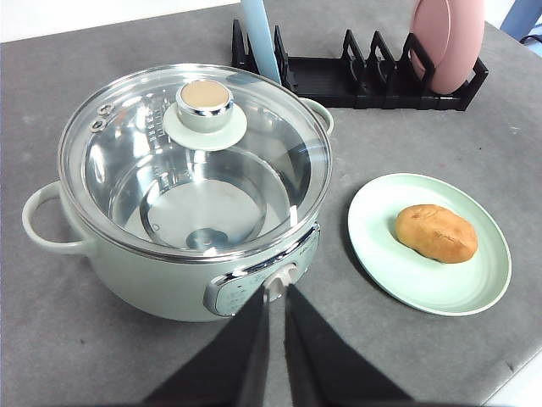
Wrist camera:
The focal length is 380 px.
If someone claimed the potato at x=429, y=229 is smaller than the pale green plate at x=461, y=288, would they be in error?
No.

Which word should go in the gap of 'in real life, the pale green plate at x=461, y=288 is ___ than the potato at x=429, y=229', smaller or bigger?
Bigger.

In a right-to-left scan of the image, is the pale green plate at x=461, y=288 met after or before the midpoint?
Before.

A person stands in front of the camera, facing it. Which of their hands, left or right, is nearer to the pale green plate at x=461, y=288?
Left.

